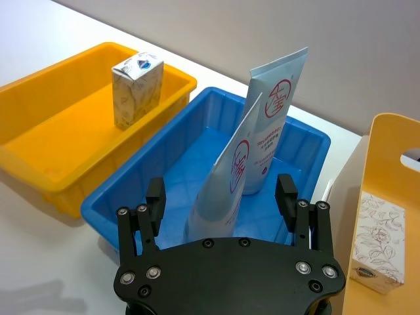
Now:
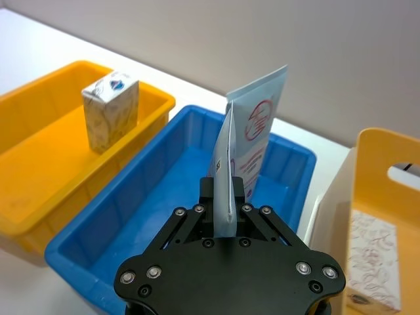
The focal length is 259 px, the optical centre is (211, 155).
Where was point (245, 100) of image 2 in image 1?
[266, 77]
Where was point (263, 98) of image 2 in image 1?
[284, 76]
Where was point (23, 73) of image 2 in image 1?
[53, 55]
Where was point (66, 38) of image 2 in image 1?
[92, 22]
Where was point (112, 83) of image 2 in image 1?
[139, 62]
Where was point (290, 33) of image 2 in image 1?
[311, 19]
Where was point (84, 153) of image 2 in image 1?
[109, 129]
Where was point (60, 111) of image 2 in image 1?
[87, 90]
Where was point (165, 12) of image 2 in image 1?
out of view
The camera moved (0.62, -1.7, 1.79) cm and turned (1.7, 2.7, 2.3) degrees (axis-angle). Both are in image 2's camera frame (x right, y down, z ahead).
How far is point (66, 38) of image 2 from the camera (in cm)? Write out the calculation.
Match in image 1: (92, 22)
Lens distortion: small
Without the rotation = (92, 22) rotated by (-1.7, -2.7, -2.3) degrees = (74, 34)
Parallax in x = 74 − 66 = 8 px, too small to triangulate
Depth ≈ 54.8 cm
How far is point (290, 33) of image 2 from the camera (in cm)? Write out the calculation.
Match in image 1: (311, 19)
Lens distortion: small
Without the rotation = (311, 19) rotated by (-1.7, -2.7, -2.3) degrees = (291, 27)
Parallax in y = 27 − 33 = -6 px, too small to triangulate
Depth ≈ 36.8 cm
